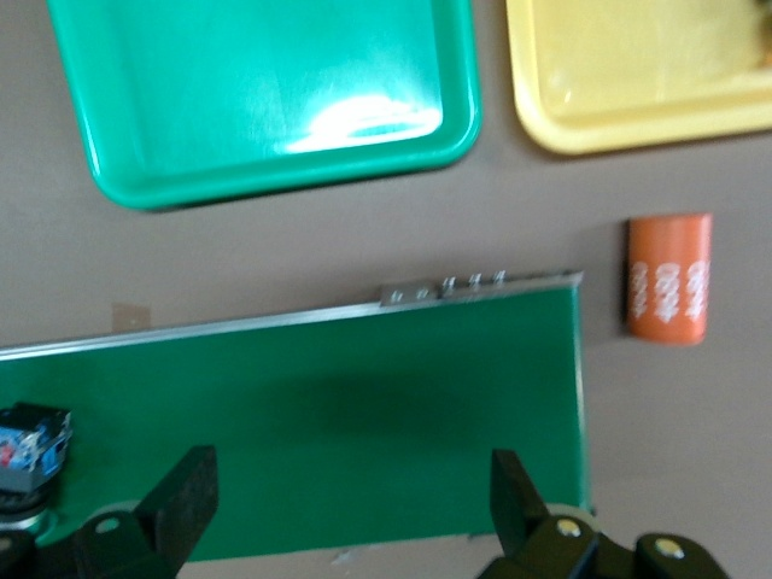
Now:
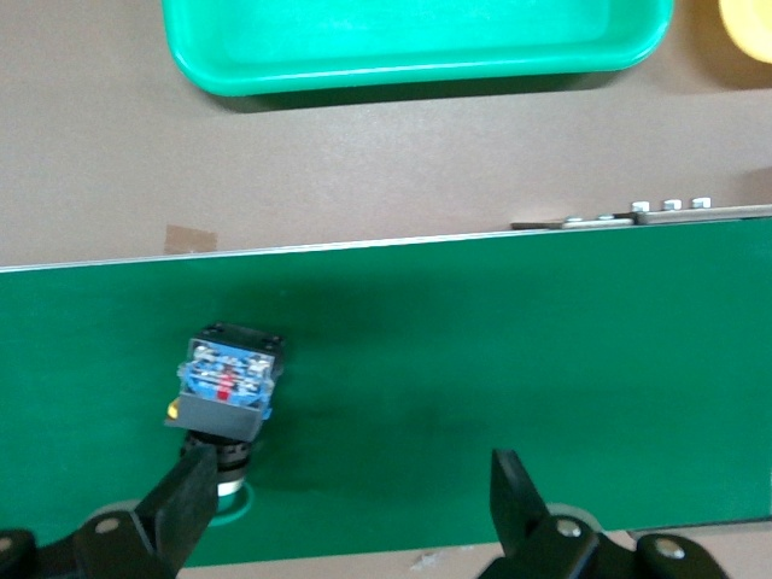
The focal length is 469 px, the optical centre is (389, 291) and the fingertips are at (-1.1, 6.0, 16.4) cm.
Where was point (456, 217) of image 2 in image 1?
[336, 286]
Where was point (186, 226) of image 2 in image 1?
[126, 302]
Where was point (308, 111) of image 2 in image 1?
[210, 209]
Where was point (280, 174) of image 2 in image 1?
[193, 259]
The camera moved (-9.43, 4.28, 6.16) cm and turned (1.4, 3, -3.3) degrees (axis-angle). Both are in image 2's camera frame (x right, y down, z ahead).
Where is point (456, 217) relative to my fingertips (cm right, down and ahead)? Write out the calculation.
In image 1: (336, 286)
Lens distortion: small
With the camera's turn undone = (336, 286) rotated by (-1.4, -3, 3.3) degrees = (311, 294)
Disparity in x = 311 - 456 = -145 px
Pixels from centre = 311 - 389 = -78 px
Depth = (focal length * move right - pixels from centre * move ahead) / disparity = (469 * (-9.43) - (-78) * 6.16) / (-145) = (-4422.67 - (-480.48)) / (-145) = -3942.19 / (-145) = 27.2 cm
Right of the camera = (x - centre x) * depth / focal length = (456 - 389) * 27.2 / 469 = 3.9 cm
Down from the camera = (y - centre y) * depth / focal length = (217 - 291) * 27.2 / 469 = -4.3 cm
Offset = (right, down, depth) - fingertips = (3.9, -4.3, 27.2) - (-1.1, 6.0, 16.4) = (5.0, -10.3, 10.8) cm
If I closed now, would that point be between the fingertips? no
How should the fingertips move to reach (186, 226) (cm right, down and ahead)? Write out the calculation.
In image 1: (126, 302)
Lens distortion: small
With the camera's turn undone = (126, 302) rotated by (-1.4, -3, 3.3) degrees = (92, 298)
Disparity in x = 92 - 186 = -94 px
Pixels from centre = 92 - 389 = -297 px
Depth = (focal length * move right - pixels from centre * move ahead) / disparity = (469 * (-9.43) - (-297) * 6.16) / (-94) = (-4422.67 - (-1829.52)) / (-94) = -2593.15 / (-94) = 27.6 cm
Right of the camera = (x - centre x) * depth / focal length = (186 - 389) * 27.6 / 469 = -11.9 cm
Down from the camera = (y - centre y) * depth / focal length = (226 - 291) * 27.6 / 469 = -3.8 cm
Offset = (right, down, depth) - fingertips = (-11.9, -3.8, 27.6) - (-1.1, 6.0, 16.4) = (-10.8, -9.8, 11.2) cm
If I closed now, would that point be between the fingertips? no
